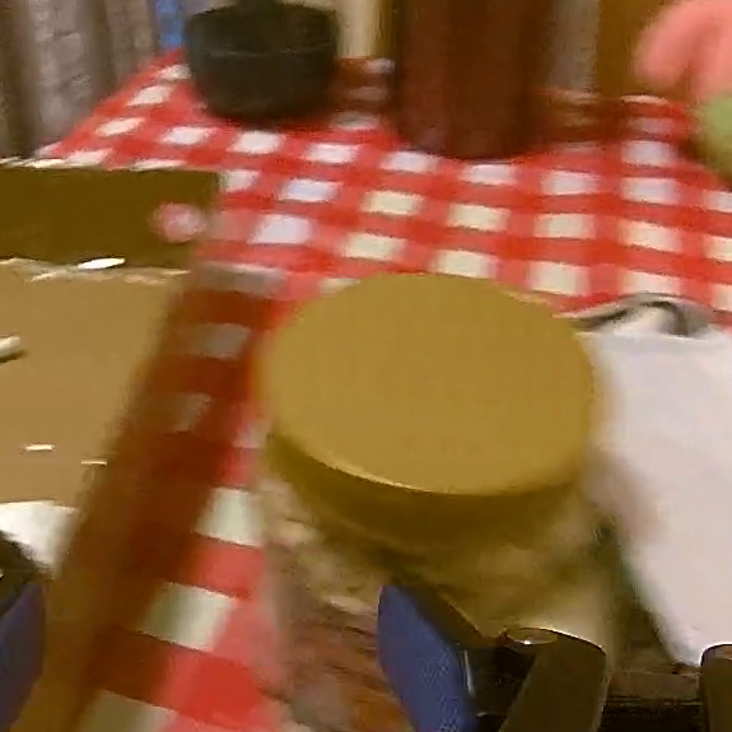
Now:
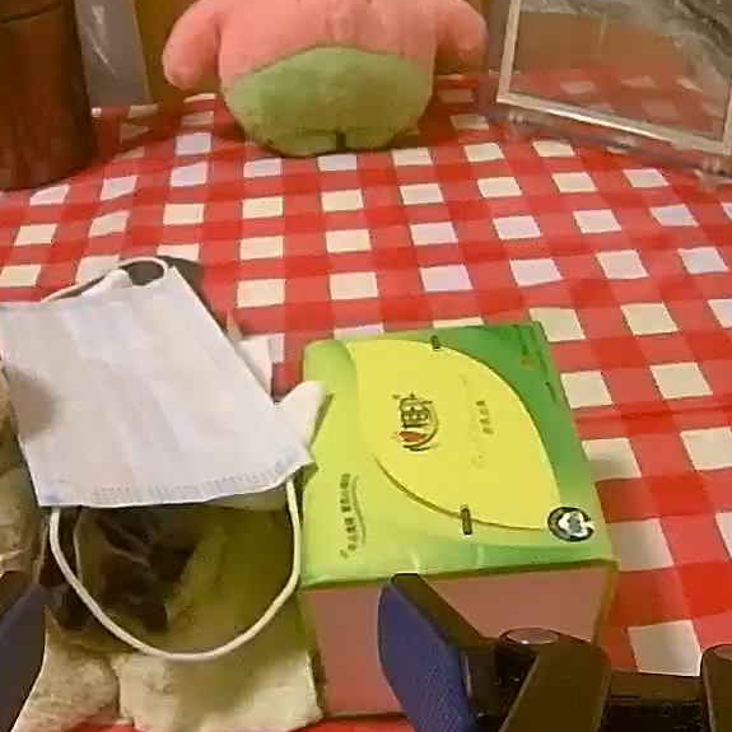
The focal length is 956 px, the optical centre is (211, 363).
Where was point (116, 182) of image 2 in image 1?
[567, 177]
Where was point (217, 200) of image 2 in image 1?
[683, 228]
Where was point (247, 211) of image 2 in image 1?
[717, 251]
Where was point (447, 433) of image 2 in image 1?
out of view
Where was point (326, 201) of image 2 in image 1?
out of view
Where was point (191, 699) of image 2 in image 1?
out of view
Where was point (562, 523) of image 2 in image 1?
out of view
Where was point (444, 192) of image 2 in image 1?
out of view
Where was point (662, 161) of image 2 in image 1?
out of view
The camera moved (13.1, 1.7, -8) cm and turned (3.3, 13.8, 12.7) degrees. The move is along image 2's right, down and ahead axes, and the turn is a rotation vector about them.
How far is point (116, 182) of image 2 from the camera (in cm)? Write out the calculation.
Match in image 1: (567, 177)
Lens distortion: too large to triangulate
Estimated depth ≈ 72.1 cm
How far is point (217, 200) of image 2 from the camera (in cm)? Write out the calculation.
Match in image 1: (683, 228)
Lens distortion: too large to triangulate
Estimated depth ≈ 67.1 cm
